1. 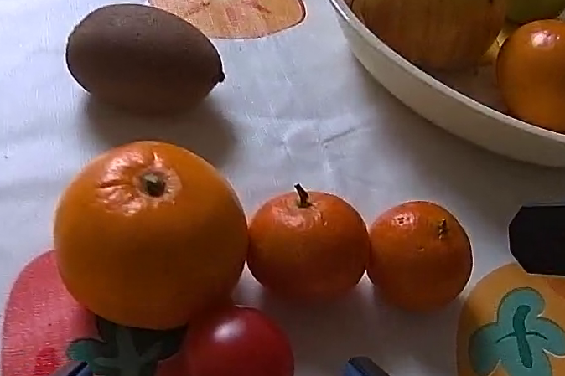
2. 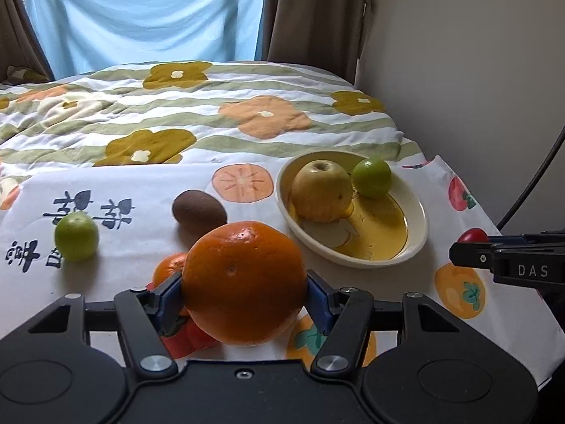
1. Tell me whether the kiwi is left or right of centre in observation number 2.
Left
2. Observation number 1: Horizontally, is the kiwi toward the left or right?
Left
